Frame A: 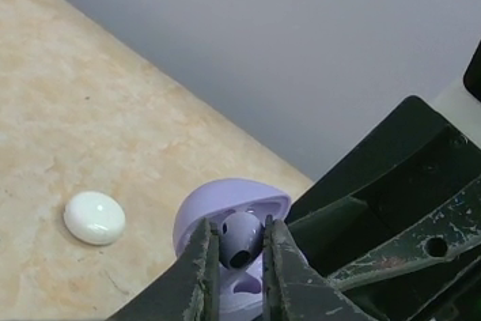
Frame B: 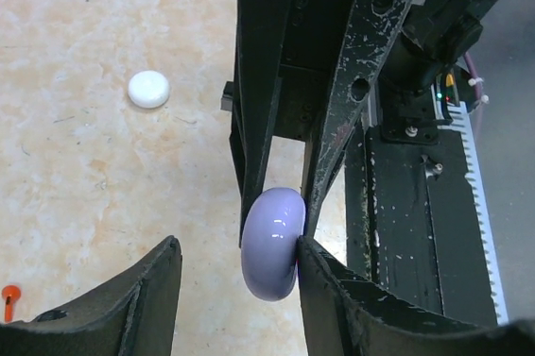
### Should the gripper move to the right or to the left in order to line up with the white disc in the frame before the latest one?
left

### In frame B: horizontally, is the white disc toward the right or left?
left

